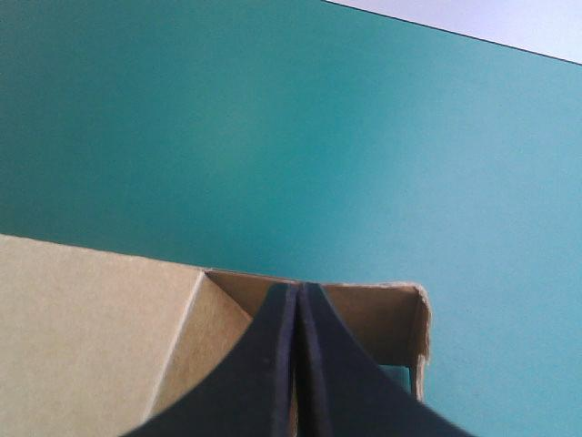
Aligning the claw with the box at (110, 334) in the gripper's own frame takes 8 cm to the left and 5 cm down.
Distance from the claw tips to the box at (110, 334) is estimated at 11 cm.
